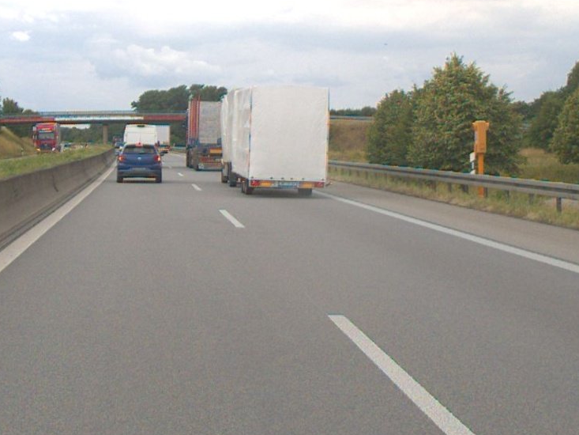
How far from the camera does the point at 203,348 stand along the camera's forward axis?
31.6 ft

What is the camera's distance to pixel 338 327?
424 inches

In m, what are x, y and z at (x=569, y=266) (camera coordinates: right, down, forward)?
(3.56, 0.59, 16.74)

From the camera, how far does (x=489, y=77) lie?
74754 millimetres

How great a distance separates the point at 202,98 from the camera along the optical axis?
68217 millimetres

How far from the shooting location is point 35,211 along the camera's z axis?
25112 mm

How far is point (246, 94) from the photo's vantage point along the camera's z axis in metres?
37.9

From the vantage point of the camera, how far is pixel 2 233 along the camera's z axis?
63.3 ft

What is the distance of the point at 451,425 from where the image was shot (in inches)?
283

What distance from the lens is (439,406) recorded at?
7.72m

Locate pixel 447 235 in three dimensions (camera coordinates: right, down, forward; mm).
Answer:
(2696, 283, 22239)
